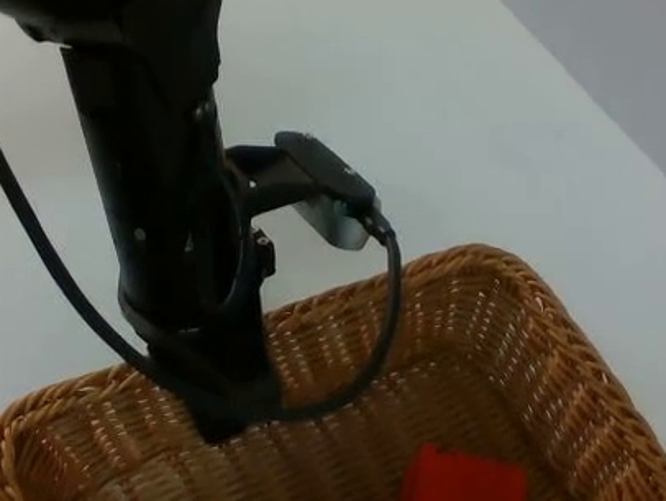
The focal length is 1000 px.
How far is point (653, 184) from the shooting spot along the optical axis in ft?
2.20

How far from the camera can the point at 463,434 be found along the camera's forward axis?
0.54 m

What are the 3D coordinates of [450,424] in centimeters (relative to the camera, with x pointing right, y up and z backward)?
(6.3, -9.4, -53.7)

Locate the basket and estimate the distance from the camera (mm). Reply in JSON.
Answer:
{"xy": [606, 422], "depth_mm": 493}

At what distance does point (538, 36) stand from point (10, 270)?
0.40m

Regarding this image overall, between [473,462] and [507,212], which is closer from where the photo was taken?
[473,462]

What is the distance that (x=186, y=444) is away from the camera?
501 millimetres

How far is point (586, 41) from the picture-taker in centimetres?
69.2

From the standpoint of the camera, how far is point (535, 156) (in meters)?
0.67

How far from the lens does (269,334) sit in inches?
19.12

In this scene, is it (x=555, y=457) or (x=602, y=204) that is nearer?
(x=555, y=457)

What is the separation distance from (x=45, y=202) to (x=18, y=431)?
18.7 centimetres

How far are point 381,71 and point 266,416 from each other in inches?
13.03

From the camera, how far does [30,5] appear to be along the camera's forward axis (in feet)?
1.00

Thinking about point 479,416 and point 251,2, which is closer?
point 479,416

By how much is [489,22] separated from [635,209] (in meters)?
0.17

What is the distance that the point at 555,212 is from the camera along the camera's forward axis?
2.116 ft

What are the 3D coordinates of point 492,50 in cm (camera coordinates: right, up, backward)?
(11.0, 13.7, -71.6)
